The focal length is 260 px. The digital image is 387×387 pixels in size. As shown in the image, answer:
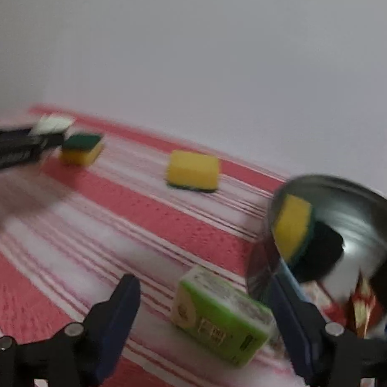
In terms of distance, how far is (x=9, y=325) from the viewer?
152 millimetres

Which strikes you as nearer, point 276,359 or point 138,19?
point 276,359

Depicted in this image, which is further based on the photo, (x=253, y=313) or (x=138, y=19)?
(x=138, y=19)

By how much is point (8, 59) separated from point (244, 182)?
91.4 centimetres

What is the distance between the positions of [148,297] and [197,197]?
0.169 m

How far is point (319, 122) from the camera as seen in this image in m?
0.366

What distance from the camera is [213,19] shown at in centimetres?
35.9

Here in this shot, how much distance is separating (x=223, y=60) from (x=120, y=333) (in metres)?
0.421

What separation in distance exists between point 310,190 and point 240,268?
12.8cm

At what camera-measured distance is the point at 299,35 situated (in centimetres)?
31.4

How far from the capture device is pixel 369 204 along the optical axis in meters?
0.287

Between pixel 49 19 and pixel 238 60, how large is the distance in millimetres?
553

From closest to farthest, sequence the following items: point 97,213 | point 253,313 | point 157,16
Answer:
point 253,313 < point 97,213 < point 157,16

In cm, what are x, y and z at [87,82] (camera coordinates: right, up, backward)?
(-25.6, 27.2, -54.0)

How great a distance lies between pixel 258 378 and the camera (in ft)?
0.499

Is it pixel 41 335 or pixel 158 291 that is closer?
pixel 41 335

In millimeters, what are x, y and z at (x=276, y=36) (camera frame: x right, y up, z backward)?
(125, 248, -332)

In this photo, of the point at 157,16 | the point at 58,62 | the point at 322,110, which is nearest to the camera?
the point at 322,110

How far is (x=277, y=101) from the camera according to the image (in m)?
0.382

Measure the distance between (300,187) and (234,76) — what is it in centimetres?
22.9

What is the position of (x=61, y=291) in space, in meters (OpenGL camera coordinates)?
(-0.117, -0.084, -0.193)

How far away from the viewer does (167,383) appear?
0.144m

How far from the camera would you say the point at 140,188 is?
34.6 cm
